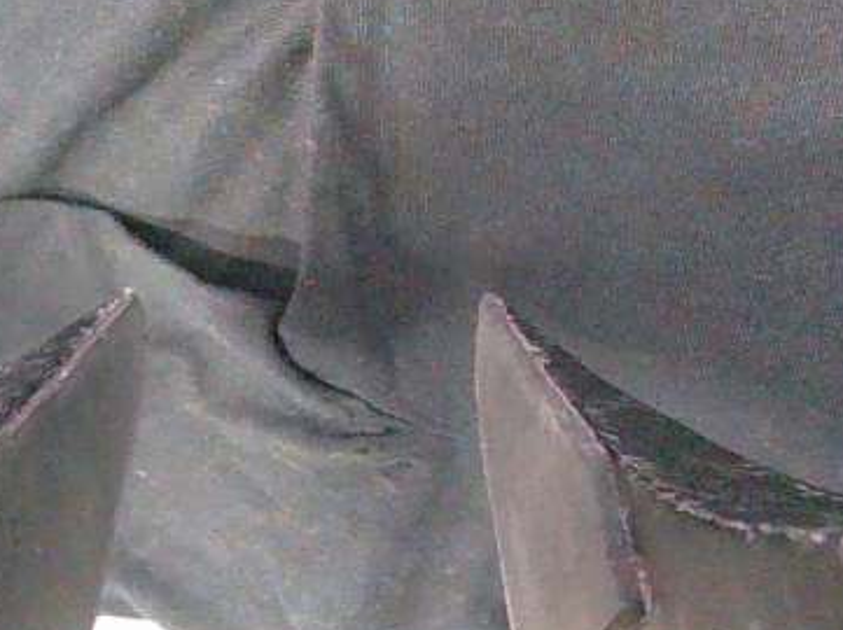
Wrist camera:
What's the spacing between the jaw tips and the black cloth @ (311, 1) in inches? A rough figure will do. 2 inches
